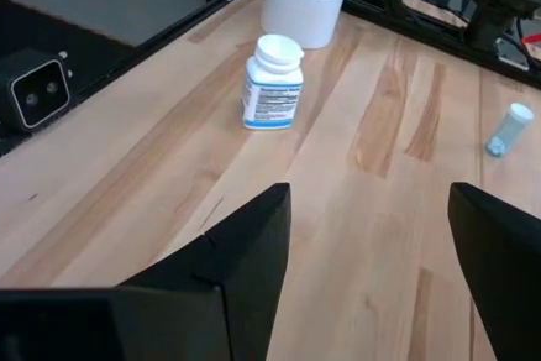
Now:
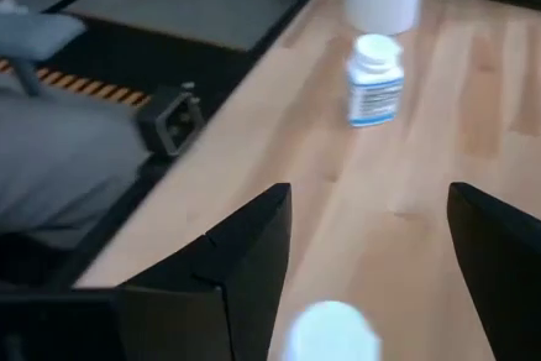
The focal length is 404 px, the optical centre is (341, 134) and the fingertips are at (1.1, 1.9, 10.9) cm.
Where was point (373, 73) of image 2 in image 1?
[273, 73]
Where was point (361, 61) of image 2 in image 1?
[261, 58]
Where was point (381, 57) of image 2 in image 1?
[283, 57]
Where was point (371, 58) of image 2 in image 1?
[272, 57]
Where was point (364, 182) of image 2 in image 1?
[248, 185]
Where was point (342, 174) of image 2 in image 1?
[224, 174]
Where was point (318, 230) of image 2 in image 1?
[183, 228]
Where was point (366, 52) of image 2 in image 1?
[268, 50]
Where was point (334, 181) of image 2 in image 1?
[215, 180]
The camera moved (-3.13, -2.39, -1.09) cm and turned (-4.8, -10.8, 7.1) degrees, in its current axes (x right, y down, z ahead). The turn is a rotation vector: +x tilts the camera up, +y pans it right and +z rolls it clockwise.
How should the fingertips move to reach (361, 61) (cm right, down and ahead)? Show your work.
Match in image 1: (261, 58)
Lens distortion: small
Corrected for the turn = (261, 58) rotated by (4.8, 10.8, -7.1) degrees = (326, 30)
Disparity in x = 326 − 361 = -35 px
Pixels from centre = 326 − 341 = -15 px
Depth = (focal length × move right − pixels from centre × move ahead) ÷ disparity = (404 × (-3.13) − (-15) × (-1.09)) ÷ (-35) = (-1264.52 − 16.35) ÷ (-35) = -1280.87 ÷ (-35) = 36.6 cm
Right of the camera = (x − centre x) × depth ÷ focal length = (361 − 341) × 36.6 ÷ 404 = 1.8 cm
Down from the camera = (y − centre y) × depth ÷ focal length = (61 − 134) × 36.6 ÷ 404 = -6.6 cm
Offset = (right, down, depth) − fingertips = (1.8, -6.6, 36.6) − (1.1, 1.9, 10.9) = (0.7, -8.5, 25.7) cm
Between the fingers? no
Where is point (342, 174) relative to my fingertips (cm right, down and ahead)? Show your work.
Match in image 1: (224, 174)
Lens distortion: small
Corrected for the turn = (224, 174) rotated by (4.8, 10.8, -7.1) degrees = (307, 148)
Disparity in x = 307 − 342 = -35 px
Pixels from centre = 307 − 341 = -34 px
Depth = (focal length × move right − pixels from centre × move ahead) ÷ disparity = (404 × (-3.13) − (-34) × (-1.09)) ÷ (-35) = (-1264.52 − 37.06) ÷ (-35) = -1301.58 ÷ (-35) = 37.2 cm
Right of the camera = (x − centre x) × depth ÷ focal length = (342 − 341) × 37.2 ÷ 404 = 0.1 cm
Down from the camera = (y − centre y) × depth ÷ focal length = (174 − 134) × 37.2 ÷ 404 = 3.7 cm
Offset = (right, down, depth) − fingertips = (0.1, 3.7, 37.2) − (1.1, 1.9, 10.9) = (-1.0, 1.8, 26.3) cm
Between the fingers? no
